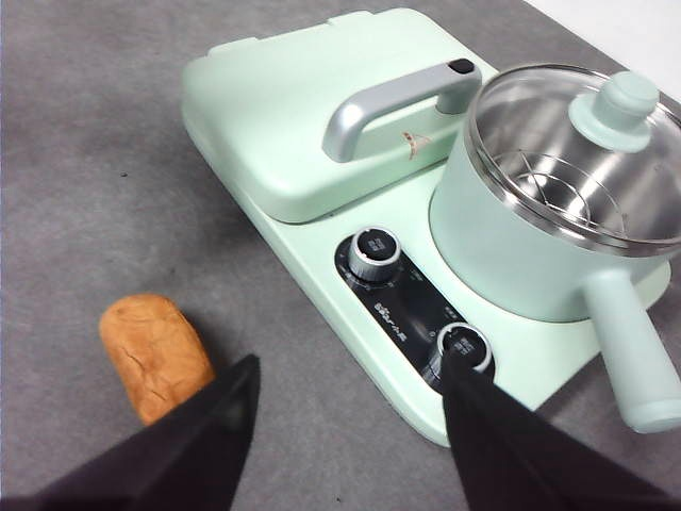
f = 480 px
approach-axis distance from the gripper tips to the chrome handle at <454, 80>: 0.268 metres.
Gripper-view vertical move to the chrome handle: Up.
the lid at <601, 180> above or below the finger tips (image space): Above.
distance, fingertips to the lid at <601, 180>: 0.287 metres.
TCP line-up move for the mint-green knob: Right by 0.146 metres, then up by 0.046 metres.
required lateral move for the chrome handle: Right.
